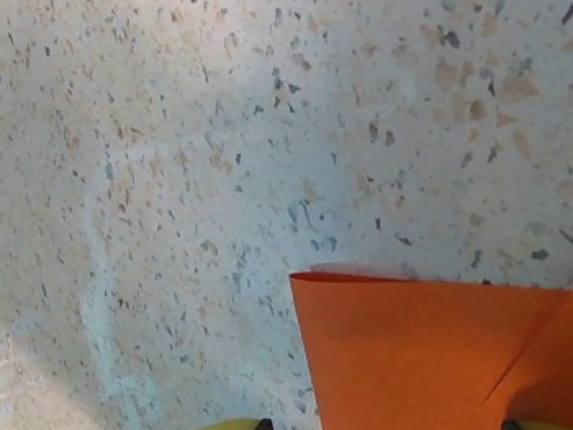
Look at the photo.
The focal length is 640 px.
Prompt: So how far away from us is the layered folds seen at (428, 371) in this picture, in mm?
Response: around 97 mm

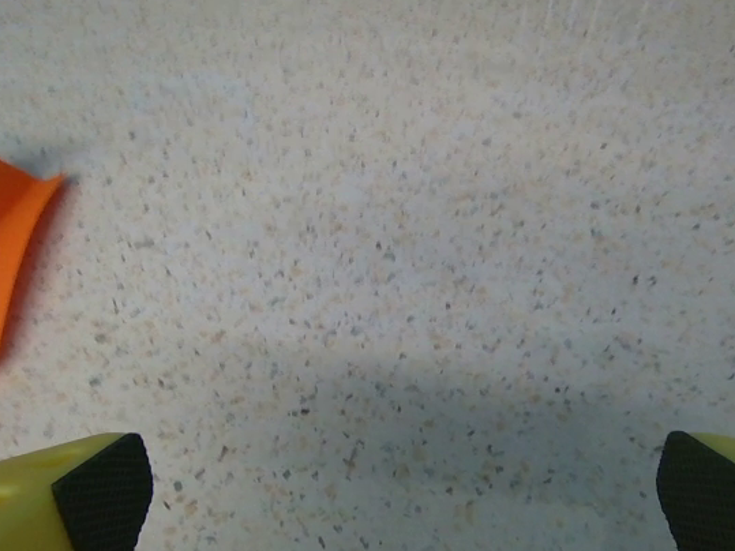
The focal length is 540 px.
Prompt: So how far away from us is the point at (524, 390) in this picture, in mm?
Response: around 175 mm

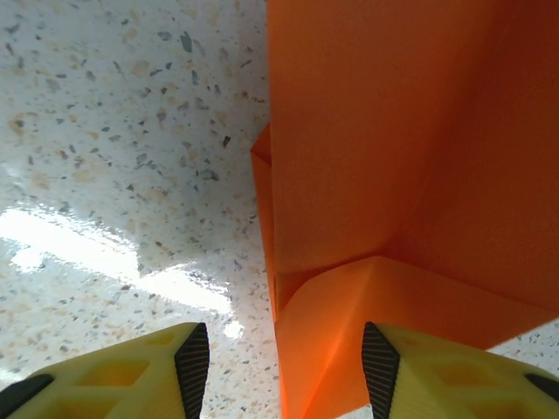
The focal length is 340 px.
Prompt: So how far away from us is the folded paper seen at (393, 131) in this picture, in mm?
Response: around 108 mm

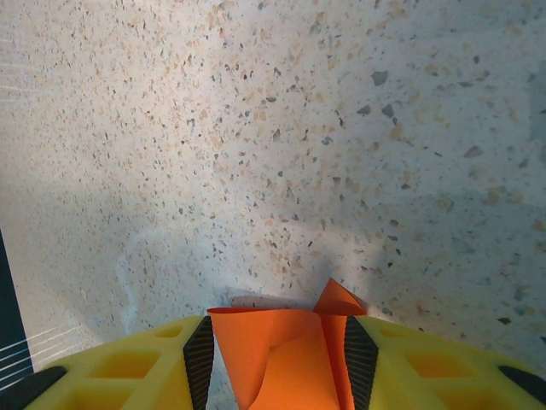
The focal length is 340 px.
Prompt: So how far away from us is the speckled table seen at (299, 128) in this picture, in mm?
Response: around 106 mm

